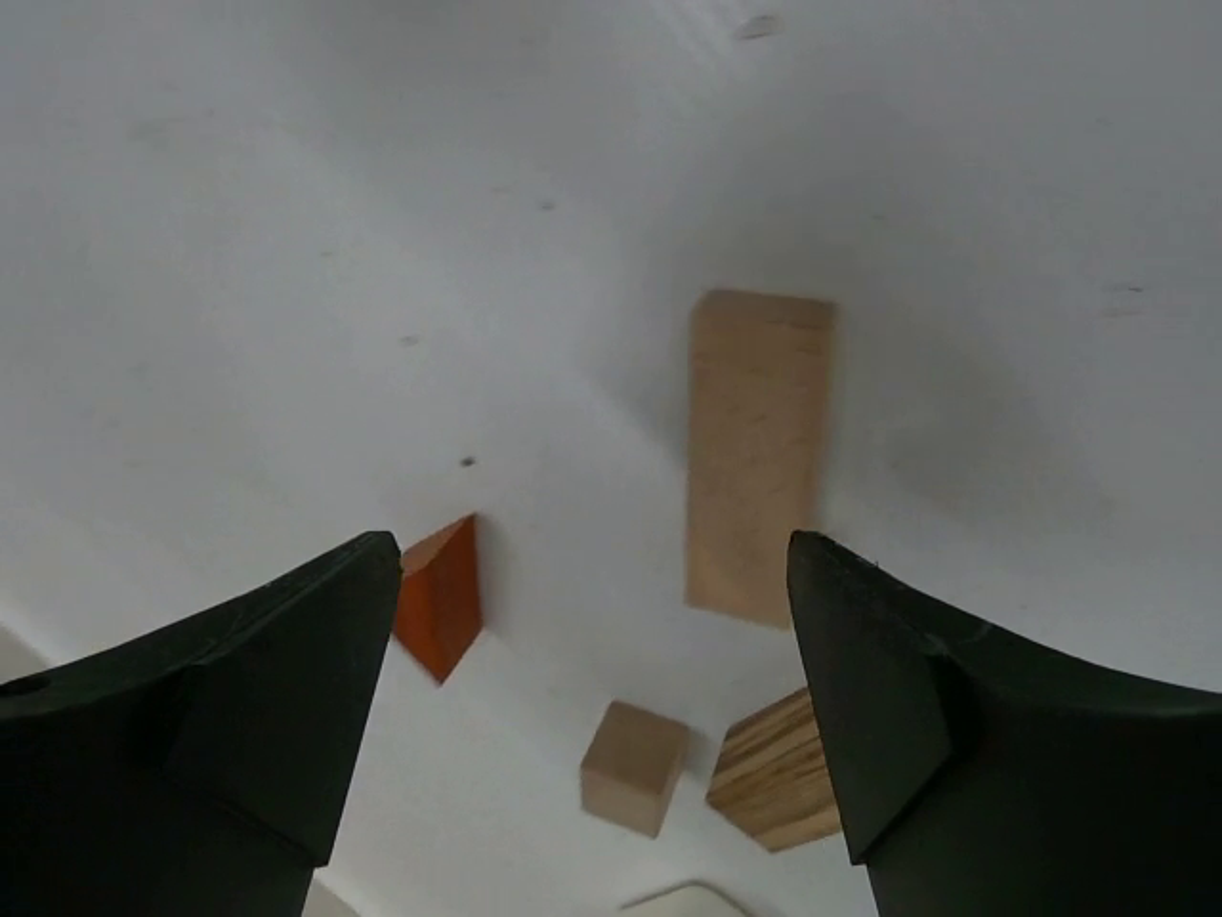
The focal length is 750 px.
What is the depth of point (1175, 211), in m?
0.129
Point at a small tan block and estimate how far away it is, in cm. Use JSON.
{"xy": [638, 749], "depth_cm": 25.8}
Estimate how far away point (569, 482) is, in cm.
22.0
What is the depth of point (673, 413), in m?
0.193
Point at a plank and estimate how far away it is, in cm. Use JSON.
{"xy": [760, 348], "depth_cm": 16.0}
